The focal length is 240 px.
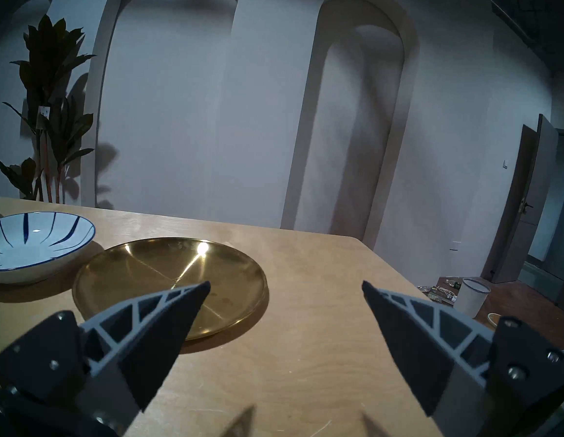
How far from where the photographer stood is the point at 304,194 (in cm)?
183.9

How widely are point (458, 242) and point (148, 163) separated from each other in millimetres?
3024

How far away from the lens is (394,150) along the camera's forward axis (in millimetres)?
1752

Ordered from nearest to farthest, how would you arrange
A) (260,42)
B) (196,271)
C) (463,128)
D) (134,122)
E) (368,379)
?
(368,379)
(196,271)
(260,42)
(134,122)
(463,128)

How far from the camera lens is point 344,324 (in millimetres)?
274

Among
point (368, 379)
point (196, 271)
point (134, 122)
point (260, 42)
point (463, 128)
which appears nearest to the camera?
point (368, 379)

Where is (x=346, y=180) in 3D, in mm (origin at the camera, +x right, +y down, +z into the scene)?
(519, -302, 1881)

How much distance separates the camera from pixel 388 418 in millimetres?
161

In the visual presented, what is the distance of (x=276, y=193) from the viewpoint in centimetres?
158.1

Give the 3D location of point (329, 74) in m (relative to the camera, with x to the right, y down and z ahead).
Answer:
(0.340, -1.036, 1.623)

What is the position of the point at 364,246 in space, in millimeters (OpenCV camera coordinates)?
(199, 69, 562)

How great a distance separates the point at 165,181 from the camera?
1602mm

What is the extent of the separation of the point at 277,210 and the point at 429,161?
1.275m

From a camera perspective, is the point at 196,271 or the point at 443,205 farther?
the point at 443,205

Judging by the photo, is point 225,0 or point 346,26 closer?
point 225,0

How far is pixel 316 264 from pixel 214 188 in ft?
3.950

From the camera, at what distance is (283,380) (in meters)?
0.189

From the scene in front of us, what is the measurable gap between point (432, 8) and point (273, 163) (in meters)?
1.754

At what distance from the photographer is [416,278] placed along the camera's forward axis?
2085 mm

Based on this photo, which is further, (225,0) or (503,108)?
(503,108)

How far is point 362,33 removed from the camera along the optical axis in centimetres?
157.9

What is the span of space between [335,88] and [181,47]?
1.082m

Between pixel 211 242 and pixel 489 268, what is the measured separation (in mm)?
3546
